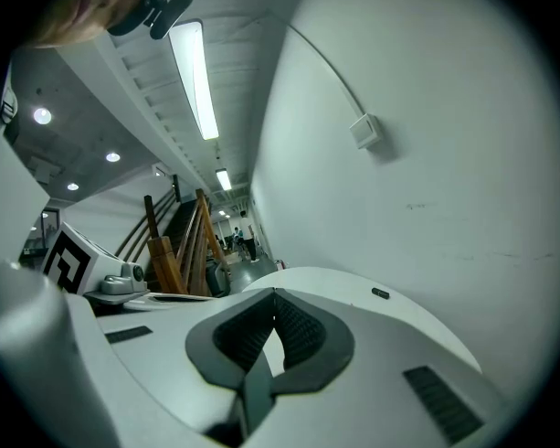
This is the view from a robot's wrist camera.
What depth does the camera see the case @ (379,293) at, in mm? Roughly 433mm
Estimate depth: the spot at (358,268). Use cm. Roughly 62.9cm
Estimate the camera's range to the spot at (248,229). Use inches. Roughly 161.2in
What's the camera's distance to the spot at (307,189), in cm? Roughly 92.0cm
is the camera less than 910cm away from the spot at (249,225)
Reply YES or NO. YES
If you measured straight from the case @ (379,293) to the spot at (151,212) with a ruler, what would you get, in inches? Roughly 174.5in
